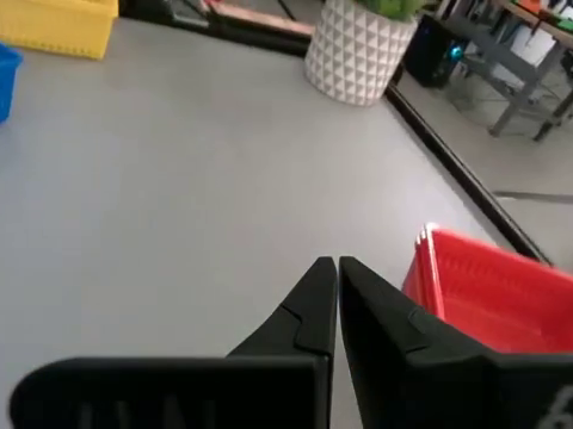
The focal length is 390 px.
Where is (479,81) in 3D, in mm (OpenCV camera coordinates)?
(1716, -1183, 3341)

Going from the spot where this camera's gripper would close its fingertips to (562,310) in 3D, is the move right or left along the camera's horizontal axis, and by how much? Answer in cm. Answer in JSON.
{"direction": "right", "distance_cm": 21.0}

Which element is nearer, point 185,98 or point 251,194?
point 251,194

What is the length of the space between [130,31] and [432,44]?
3.26 m

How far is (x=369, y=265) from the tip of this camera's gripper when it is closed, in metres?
0.24

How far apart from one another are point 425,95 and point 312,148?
2.98m

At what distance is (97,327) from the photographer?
0.23 m

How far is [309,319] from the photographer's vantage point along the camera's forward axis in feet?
0.23

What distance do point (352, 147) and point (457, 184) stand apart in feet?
0.48

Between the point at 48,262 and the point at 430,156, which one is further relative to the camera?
the point at 430,156

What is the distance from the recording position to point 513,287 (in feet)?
1.00

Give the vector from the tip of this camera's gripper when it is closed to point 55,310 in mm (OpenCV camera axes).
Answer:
(-151, 38, 125)

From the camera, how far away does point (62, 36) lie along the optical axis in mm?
404

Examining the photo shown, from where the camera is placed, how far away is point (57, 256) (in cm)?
25.7

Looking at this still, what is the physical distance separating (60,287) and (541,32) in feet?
11.97

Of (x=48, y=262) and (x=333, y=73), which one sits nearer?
(x=48, y=262)

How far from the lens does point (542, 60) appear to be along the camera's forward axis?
2800 millimetres

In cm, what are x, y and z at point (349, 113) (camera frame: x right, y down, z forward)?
(8.8, -14.0, 53.5)

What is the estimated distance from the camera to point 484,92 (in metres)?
3.32

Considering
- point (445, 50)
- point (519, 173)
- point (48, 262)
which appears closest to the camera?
point (48, 262)

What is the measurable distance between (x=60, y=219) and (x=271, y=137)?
22.7 cm

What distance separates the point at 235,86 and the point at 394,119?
236 millimetres

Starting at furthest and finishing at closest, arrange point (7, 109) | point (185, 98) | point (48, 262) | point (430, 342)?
point (185, 98) > point (7, 109) > point (48, 262) > point (430, 342)

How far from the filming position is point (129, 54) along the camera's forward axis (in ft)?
1.53

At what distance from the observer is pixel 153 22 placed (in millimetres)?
541

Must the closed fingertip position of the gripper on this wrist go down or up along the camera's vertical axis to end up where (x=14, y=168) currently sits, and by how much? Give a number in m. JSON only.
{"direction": "up", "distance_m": 0.052}

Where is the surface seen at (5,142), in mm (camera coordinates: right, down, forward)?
(-217, -56, 310)
